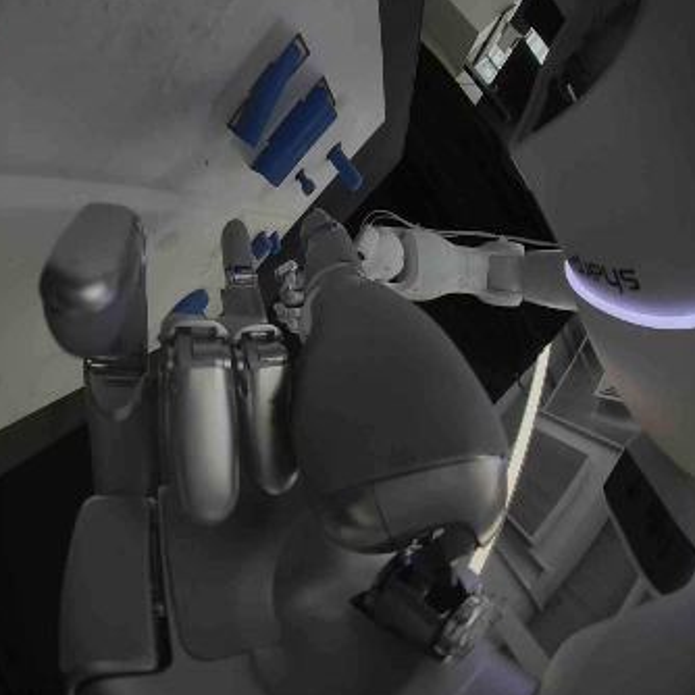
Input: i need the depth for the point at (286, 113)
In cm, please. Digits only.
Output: 13.9
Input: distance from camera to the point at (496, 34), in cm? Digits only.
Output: 103.1
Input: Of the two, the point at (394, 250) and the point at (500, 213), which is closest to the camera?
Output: point at (394, 250)
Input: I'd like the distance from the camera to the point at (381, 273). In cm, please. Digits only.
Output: 46.0
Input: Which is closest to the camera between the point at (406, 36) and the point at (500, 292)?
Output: point at (406, 36)
